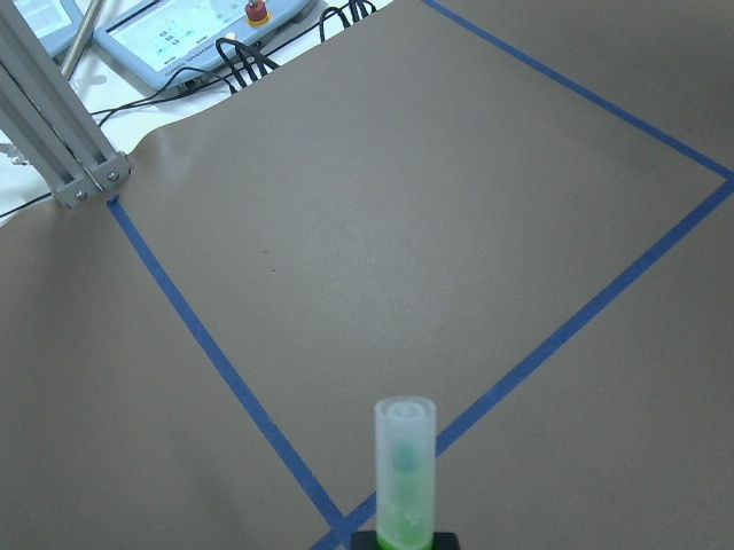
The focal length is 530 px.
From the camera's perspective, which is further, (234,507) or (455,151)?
(455,151)

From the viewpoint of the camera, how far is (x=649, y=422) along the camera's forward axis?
327 millimetres

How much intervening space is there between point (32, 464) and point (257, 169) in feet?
0.985

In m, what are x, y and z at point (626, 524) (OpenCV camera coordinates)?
(0.147, 0.140, 0.300)

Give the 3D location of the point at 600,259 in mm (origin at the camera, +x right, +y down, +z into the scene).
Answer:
(173, -13, 394)

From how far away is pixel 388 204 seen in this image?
0.455 metres

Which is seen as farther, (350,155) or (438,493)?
(350,155)

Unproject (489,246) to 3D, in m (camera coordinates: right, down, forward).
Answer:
(0.095, -0.024, 0.416)

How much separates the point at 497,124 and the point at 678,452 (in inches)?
12.01

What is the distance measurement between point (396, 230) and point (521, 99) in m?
0.186

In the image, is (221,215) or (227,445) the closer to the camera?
(227,445)

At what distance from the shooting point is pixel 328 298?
1.357 ft

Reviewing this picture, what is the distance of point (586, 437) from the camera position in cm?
32.9

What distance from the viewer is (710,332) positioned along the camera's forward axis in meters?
0.351

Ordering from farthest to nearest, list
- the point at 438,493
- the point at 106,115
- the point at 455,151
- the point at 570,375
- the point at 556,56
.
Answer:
the point at 106,115
the point at 556,56
the point at 455,151
the point at 570,375
the point at 438,493

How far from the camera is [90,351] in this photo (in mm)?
423

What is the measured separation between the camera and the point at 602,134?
0.459 meters

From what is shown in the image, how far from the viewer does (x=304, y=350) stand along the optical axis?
39.3 cm

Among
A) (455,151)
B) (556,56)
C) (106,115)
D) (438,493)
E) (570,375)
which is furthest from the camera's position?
(106,115)

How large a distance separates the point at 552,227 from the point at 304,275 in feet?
0.653

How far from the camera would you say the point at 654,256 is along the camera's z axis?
0.389 m

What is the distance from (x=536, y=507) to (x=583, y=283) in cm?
16.0

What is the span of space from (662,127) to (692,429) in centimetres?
26.2
